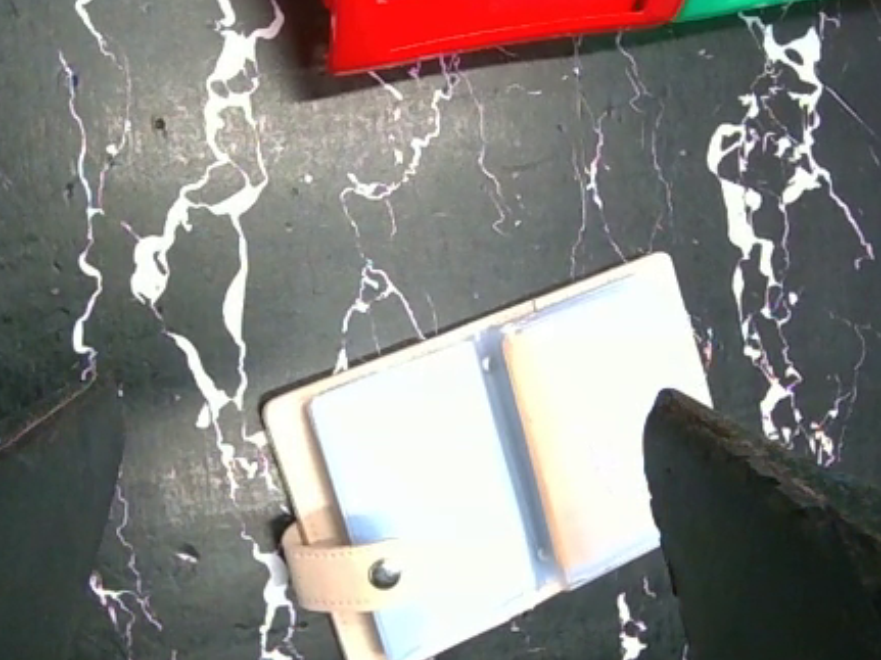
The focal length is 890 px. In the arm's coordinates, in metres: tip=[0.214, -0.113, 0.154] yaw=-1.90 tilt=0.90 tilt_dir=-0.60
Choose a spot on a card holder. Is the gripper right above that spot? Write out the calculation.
Card holder: at (458, 450)
Where the gripper would land: (242, 343)
Gap right in the picture ≈ 0.071 m
Gap up in the picture ≈ -0.037 m
Picture right, in the arm's axes = (cos(yaw), sin(yaw)) = (cos(-1.90), sin(-1.90)) = (-0.323, -0.946)
Picture up, in the arm's axes = (-sin(yaw), cos(yaw)) = (0.946, -0.323)
Move = gap right × picture right + gap up × picture up = 0.071 × (-0.323, -0.946) + (-0.037) × (0.946, -0.323) = (-0.058, -0.055) m
Goal = tip + move = (0.214, -0.113) + (-0.058, -0.055) = (0.156, -0.168) m
Length of the move = √((-0.058)² + (-0.055)²) = 0.080 m
Lined up (within 0.02 m)? 0.080 ≥ 0.02, so no
